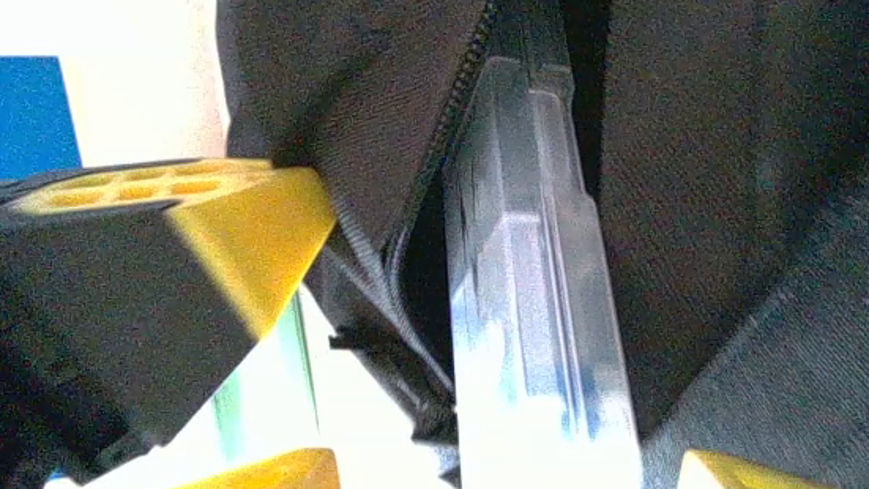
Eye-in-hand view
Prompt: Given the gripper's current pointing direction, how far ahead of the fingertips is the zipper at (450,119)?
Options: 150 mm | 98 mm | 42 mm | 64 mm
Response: 42 mm

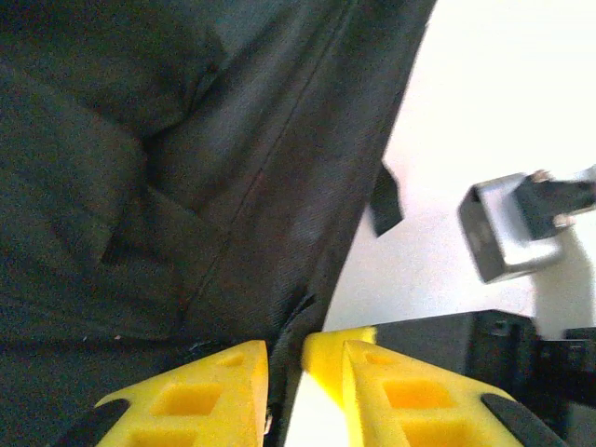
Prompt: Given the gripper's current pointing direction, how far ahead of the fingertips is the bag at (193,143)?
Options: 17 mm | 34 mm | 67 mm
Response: 67 mm

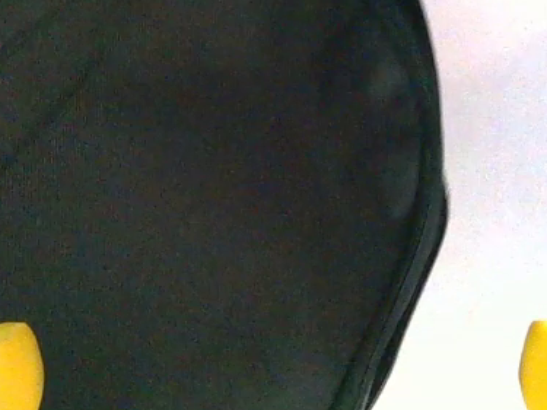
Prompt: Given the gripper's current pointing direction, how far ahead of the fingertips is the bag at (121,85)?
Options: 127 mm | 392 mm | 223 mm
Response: 127 mm

